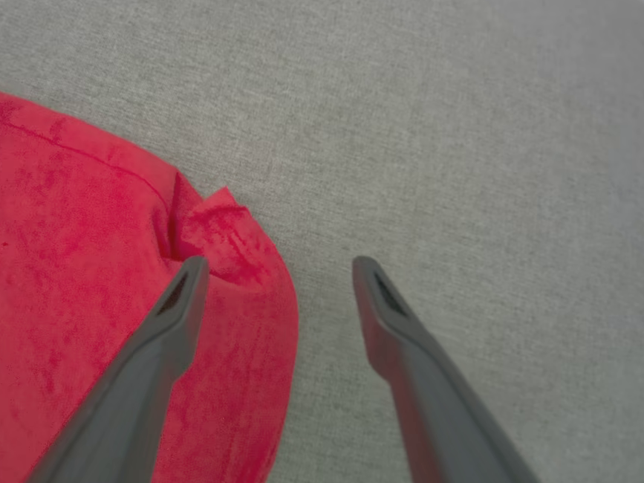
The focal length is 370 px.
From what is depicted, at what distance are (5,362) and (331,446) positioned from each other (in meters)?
0.142

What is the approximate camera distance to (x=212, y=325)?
0.496 feet

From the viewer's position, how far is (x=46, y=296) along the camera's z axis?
5.37 inches

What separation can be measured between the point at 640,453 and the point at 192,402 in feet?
0.743

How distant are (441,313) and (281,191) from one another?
96 millimetres

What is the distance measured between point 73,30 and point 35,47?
0.020 metres

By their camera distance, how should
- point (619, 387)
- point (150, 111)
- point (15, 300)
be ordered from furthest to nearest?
point (619, 387), point (150, 111), point (15, 300)

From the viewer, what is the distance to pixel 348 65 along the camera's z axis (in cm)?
19.7

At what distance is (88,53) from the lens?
0.533 feet

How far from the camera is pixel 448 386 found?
70 millimetres

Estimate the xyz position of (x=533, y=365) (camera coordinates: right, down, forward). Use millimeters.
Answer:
(103, 60, 188)

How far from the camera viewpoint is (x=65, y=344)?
0.135 m

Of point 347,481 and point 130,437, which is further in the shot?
point 347,481

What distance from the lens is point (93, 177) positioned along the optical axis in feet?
0.483

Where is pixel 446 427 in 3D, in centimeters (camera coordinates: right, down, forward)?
(2.1, 3.2, 6.4)

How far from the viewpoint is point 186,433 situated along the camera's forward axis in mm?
142

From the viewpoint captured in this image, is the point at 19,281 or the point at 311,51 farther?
the point at 311,51

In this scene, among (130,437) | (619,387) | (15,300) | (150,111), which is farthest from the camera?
(619,387)

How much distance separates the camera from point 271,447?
0.148 meters

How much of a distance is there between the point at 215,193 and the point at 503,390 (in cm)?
16.4

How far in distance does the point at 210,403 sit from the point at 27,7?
8.42 inches

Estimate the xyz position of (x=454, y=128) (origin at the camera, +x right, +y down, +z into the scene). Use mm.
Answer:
(70, -61, 205)

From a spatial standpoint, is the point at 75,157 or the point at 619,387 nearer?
the point at 75,157
